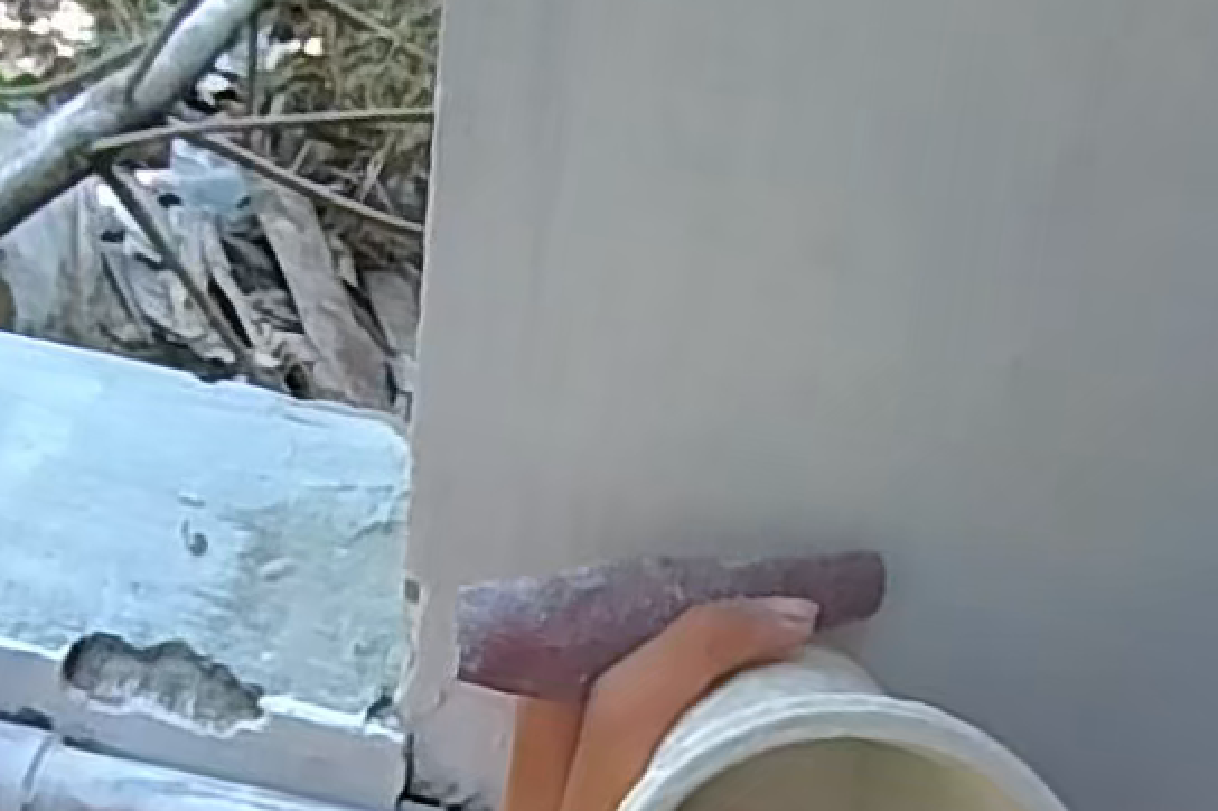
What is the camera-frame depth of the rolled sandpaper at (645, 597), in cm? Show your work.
Edge pixels: (456, 654), (886, 584)
Real size across the line of sight ≈ 9.7 cm
Size in pixels = √((886 − 456)² + (654 − 584)²) = 436 px
Focal length ≈ 1470 px
Depth = focal length × real size ÷ size in pixels = 1470 × 9.7 ÷ 436 = 32.7 cm
